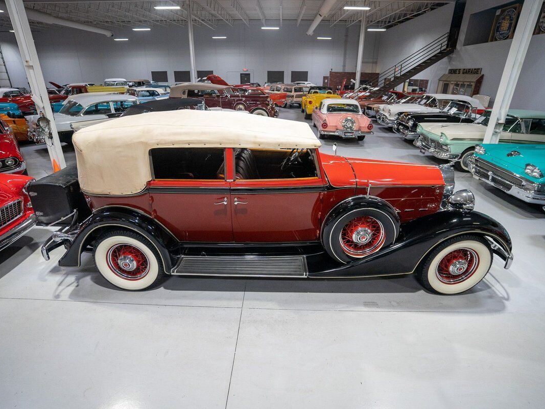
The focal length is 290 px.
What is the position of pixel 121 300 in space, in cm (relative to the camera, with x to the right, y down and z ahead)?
(-157, 100, 302)

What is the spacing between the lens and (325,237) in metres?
2.88

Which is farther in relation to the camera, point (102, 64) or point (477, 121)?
point (102, 64)

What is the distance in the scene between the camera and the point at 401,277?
3.34 meters

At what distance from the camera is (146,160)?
2.71 metres

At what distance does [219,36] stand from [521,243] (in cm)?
2500

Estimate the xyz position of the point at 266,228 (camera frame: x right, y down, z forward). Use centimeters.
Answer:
(-6, 25, 302)

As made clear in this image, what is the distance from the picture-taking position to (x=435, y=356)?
7.97 ft

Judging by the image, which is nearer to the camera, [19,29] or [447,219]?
[447,219]

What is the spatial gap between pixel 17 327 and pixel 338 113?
920cm

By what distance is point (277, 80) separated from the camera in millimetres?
25819

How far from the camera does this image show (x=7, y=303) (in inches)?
116

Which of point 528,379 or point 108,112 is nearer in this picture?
point 528,379

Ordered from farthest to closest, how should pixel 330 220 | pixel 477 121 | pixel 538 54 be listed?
pixel 538 54 → pixel 477 121 → pixel 330 220

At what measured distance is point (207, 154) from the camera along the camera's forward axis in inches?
128

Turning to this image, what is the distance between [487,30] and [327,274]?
17264mm

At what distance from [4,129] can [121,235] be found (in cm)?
505

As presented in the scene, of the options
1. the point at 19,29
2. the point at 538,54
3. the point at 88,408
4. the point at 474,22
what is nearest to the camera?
the point at 88,408

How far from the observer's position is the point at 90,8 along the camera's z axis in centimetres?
1884

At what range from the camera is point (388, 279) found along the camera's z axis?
3317mm

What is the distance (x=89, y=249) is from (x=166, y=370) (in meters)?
1.62

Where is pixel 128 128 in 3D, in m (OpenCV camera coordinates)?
(-1.35, -0.71, 2.70)

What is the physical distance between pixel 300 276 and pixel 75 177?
108 inches
